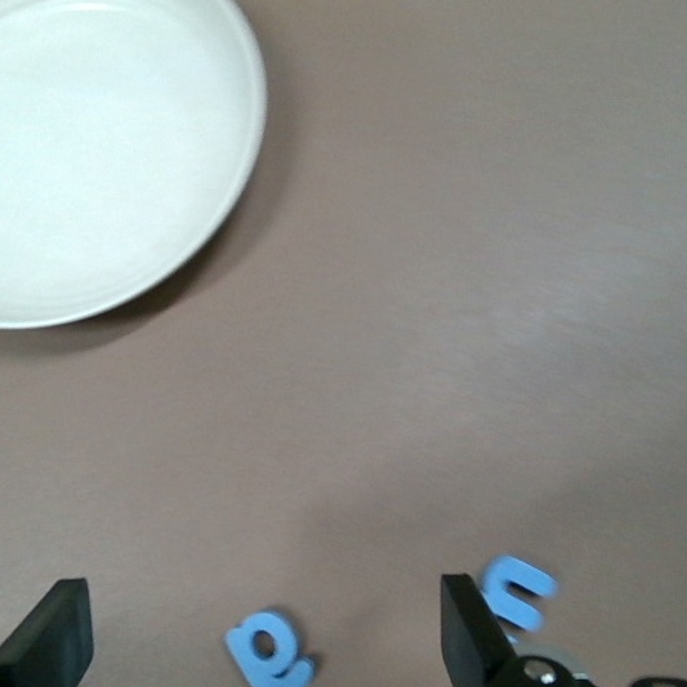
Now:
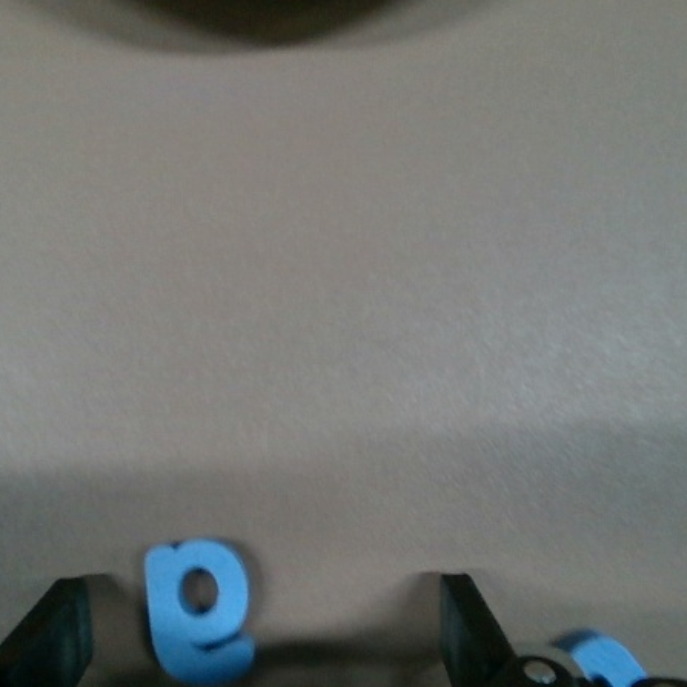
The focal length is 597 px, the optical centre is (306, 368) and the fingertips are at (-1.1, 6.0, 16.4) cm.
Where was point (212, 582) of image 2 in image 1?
[269, 636]
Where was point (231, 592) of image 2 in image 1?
[283, 638]
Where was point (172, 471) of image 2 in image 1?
[219, 582]
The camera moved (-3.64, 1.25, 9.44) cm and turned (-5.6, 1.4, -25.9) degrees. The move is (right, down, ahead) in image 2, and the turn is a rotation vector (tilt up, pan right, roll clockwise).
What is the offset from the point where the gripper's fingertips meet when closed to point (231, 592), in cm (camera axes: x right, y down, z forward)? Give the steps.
Same point in image 1: (283, 638)
Lens distortion: small
With the camera's turn undone = (283, 638) rotated by (5.6, -1.4, 25.9) degrees = (171, 535)
Disparity in x = 171 - 231 = -60 px
Pixels from centre = 171 - 306 = -135 px
Depth = (focal length * move right - pixels from centre * move ahead) / disparity = (597 * (-3.64) - (-135) * 9.44) / (-60) = (-2173.08 - (-1274.4)) / (-60) = -898.68 / (-60) = 15.0 cm
Right of the camera = (x - centre x) * depth / focal length = (231 - 306) * 15.0 / 597 = -1.9 cm
Down from the camera = (y - centre y) * depth / focal length = (592 - 368) * 15.0 / 597 = 5.6 cm
From the fingertips = (right, down, depth) - fingertips = (-1.9, 5.6, 15.0) - (-1.1, 6.0, 16.4) = (-0.8, -0.4, -1.4) cm
If I closed now, would that point be between the fingertips? yes
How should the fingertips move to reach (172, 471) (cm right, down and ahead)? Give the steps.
Same point in image 1: (219, 582)
Lens distortion: small
With the camera's turn undone = (219, 582) rotated by (5.6, -1.4, 25.9) degrees = (137, 460)
Disparity in x = 137 - 172 = -35 px
Pixels from centre = 137 - 306 = -169 px
Depth = (focal length * move right - pixels from centre * move ahead) / disparity = (597 * (-3.64) - (-169) * 9.44) / (-35) = (-2173.08 - (-1595.36)) / (-35) = -577.72 / (-35) = 16.5 cm
Right of the camera = (x - centre x) * depth / focal length = (172 - 306) * 16.5 / 597 = -3.7 cm
Down from the camera = (y - centre y) * depth / focal length = (471 - 368) * 16.5 / 597 = 2.8 cm
From the fingertips = (right, down, depth) - fingertips = (-3.7, 2.8, 16.5) - (-1.1, 6.0, 16.4) = (-2.6, -3.2, 0.1) cm
If I closed now, would that point be between the fingertips? no
